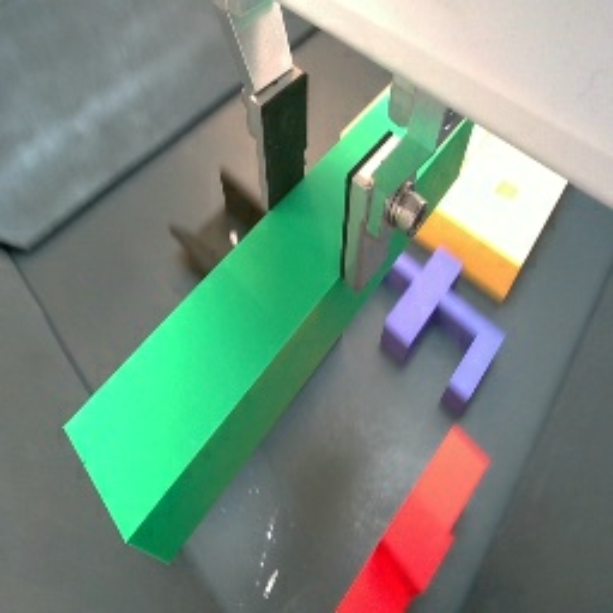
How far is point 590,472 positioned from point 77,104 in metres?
0.639

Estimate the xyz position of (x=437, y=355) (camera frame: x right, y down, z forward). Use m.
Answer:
(0.142, 0.038, 0.386)

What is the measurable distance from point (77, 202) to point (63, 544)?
0.353 m

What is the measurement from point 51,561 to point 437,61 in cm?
31.9

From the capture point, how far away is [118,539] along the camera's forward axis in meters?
0.292

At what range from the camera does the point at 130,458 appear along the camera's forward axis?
10.7 centimetres

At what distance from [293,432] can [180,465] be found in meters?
0.260

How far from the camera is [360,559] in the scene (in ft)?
1.012

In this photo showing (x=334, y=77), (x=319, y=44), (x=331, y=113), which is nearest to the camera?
(x=331, y=113)

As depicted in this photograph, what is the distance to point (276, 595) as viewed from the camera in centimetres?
30.0

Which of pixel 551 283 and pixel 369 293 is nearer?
pixel 369 293

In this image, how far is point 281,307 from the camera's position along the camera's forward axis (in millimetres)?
127

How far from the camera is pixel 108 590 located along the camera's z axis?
0.263m

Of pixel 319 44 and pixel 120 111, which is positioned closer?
pixel 120 111

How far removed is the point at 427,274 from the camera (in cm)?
39.4

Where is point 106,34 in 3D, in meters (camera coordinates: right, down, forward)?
(-0.268, -0.283, 0.513)

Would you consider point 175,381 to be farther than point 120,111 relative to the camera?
No

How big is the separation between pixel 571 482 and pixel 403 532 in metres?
0.165

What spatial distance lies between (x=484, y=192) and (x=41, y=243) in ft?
1.797

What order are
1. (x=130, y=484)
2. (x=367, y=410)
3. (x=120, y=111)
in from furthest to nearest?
1. (x=120, y=111)
2. (x=367, y=410)
3. (x=130, y=484)

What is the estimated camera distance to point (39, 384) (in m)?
0.355

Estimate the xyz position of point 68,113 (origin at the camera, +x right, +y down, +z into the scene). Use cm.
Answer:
(-30.8, -19.2, 49.2)

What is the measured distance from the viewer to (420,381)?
375 mm
